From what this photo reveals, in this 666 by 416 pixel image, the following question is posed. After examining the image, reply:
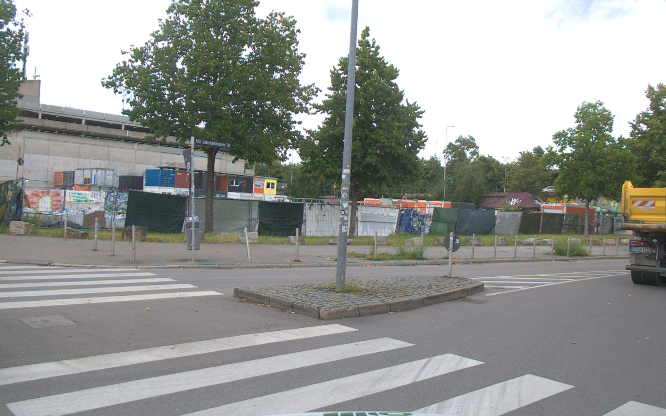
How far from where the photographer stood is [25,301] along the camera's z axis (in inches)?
348

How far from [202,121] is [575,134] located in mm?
32244

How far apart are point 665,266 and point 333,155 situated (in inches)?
644

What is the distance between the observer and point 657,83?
46919 millimetres

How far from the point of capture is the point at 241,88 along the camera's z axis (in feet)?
70.5

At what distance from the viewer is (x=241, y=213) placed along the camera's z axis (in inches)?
1139

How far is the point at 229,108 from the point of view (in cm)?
2103

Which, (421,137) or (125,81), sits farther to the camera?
(421,137)

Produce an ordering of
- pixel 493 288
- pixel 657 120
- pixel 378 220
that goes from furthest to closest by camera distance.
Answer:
pixel 657 120 > pixel 378 220 > pixel 493 288

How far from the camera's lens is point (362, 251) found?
2199 cm

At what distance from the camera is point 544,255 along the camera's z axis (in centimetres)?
2587

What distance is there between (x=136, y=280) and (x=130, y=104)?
446 inches

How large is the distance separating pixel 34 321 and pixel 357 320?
4369mm

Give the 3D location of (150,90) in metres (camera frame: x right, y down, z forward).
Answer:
(-7.23, -4.19, 21.53)

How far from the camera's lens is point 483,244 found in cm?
3157

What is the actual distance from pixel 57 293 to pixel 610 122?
4059 cm

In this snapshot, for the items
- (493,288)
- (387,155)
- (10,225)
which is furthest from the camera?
(387,155)

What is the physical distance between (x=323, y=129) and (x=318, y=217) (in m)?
4.77

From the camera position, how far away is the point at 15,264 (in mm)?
13448

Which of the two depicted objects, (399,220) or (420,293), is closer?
(420,293)

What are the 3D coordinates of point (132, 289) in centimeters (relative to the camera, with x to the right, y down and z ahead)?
(-381, 150, 1037)

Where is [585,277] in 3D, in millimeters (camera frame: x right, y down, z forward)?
(7319, 2058, 16576)

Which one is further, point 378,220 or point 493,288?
point 378,220
